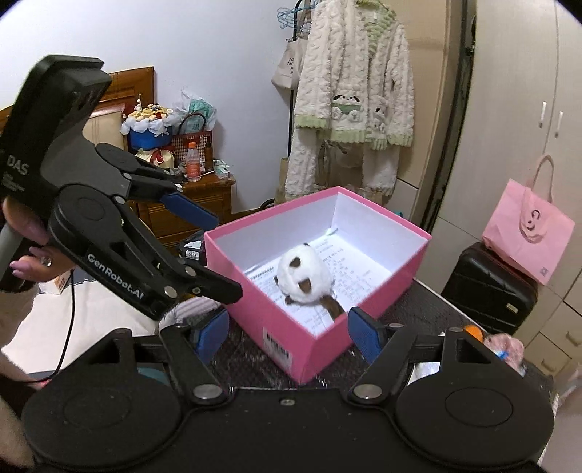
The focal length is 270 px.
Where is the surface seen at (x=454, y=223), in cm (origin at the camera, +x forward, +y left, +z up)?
(101.0, -71.9, 12.5)

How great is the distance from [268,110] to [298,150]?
1.957 ft

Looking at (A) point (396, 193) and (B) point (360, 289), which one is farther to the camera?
(A) point (396, 193)

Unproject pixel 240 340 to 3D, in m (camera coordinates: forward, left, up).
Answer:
(0.355, 0.065, -0.119)

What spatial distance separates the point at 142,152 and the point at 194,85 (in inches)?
18.09

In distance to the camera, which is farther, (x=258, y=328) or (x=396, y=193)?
(x=396, y=193)

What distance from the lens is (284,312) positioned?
0.856 feet

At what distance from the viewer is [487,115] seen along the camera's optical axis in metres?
0.722

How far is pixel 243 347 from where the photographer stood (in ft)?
1.135

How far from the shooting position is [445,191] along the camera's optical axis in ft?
3.272

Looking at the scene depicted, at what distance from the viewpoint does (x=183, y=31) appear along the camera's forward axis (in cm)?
93.4

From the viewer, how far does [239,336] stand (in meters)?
0.360

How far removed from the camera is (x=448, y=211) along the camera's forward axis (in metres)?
1.017

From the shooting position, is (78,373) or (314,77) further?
(314,77)

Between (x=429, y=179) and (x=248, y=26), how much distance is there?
4.115 feet

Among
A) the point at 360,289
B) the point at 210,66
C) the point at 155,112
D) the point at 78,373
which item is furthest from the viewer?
the point at 210,66

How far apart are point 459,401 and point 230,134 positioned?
158.9 centimetres

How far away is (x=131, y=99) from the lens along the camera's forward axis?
0.982 meters

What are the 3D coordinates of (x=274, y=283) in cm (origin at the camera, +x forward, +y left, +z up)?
(44.2, 2.1, -5.0)

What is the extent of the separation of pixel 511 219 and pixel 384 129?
0.657 metres

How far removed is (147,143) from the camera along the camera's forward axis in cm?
101.7

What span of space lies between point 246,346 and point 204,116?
3.958 ft

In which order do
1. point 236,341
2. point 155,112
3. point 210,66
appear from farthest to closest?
point 210,66 → point 155,112 → point 236,341
